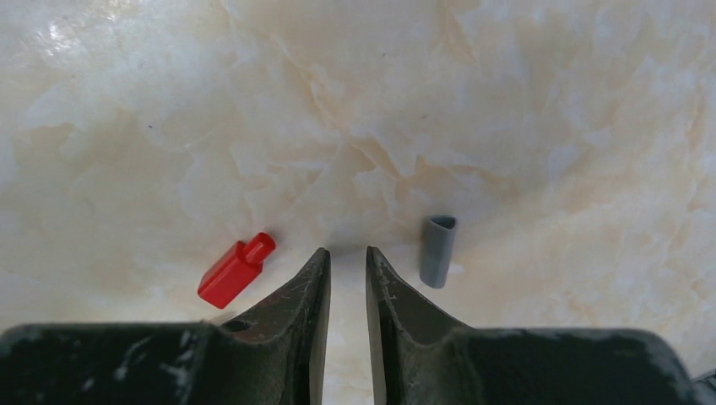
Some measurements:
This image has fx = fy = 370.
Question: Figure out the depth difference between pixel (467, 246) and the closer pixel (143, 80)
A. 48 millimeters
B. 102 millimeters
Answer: A

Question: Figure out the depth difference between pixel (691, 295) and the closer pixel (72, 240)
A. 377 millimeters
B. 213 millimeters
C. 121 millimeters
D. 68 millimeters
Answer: D

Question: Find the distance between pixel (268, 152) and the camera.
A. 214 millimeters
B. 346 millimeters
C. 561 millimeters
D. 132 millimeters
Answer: D

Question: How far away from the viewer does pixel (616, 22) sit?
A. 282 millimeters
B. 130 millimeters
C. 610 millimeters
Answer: B

